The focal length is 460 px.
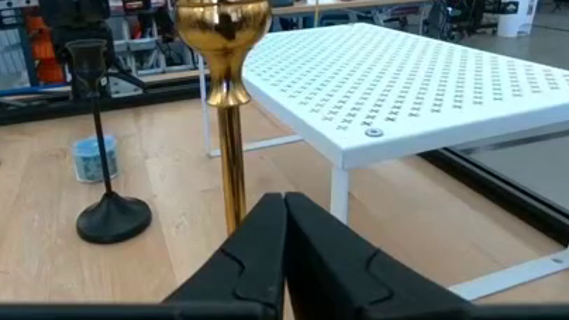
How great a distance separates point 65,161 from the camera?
21.11 inches

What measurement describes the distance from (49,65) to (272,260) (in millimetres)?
2720

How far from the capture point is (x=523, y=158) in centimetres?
242.0

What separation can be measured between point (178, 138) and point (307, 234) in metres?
0.536

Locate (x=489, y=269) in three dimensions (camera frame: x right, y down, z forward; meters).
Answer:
(0.153, 0.082, 0.367)

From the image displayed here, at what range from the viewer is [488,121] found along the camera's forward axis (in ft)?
0.889

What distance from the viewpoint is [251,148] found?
56.0 centimetres

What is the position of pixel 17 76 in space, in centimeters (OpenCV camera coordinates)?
(-161.0, -49.8, 255.5)

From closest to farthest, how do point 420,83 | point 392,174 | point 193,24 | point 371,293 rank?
point 371,293 < point 193,24 < point 420,83 < point 392,174

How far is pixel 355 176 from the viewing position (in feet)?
1.634

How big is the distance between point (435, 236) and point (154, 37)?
2058 mm

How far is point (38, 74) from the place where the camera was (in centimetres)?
241.0

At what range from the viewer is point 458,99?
0.300 metres

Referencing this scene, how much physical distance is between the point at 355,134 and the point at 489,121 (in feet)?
0.268

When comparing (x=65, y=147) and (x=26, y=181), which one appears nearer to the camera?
(x=26, y=181)

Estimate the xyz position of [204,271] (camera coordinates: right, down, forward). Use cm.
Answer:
(-1.2, 1.7, 6.8)

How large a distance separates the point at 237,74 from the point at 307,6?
2.363 metres

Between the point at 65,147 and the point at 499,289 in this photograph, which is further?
the point at 65,147

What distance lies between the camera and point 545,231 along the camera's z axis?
0.411 m

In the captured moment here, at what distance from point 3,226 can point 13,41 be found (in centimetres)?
244.2

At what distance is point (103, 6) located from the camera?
0.483 m

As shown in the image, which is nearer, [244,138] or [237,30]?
[237,30]

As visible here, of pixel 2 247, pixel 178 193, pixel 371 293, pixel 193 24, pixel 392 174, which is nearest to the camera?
pixel 371 293
